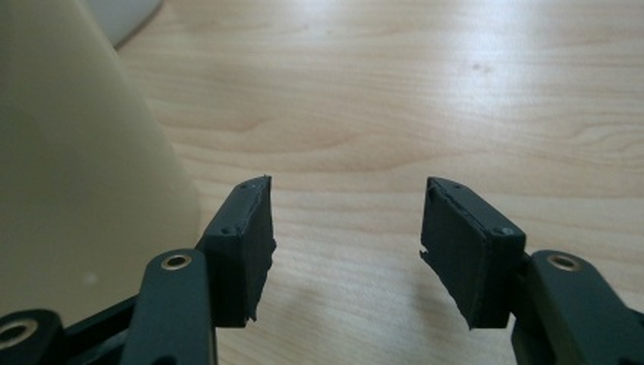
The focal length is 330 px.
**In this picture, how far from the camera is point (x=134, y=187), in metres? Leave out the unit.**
0.104

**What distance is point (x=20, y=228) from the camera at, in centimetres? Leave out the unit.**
7.5

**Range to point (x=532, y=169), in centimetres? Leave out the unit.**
13.6

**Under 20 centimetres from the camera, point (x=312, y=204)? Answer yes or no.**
yes

